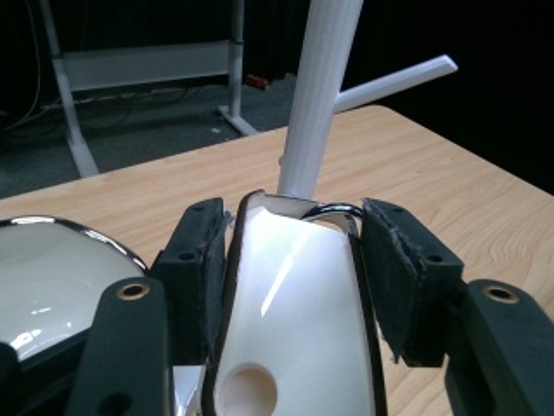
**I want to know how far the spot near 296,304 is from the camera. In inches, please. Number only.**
3

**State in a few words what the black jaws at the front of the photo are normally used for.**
Gripping and holding objects

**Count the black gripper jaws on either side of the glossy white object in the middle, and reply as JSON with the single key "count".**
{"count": 2}

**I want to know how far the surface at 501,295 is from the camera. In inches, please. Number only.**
3

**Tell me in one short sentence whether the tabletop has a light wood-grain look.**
Yes, the tabletop has a light wood-grain look.

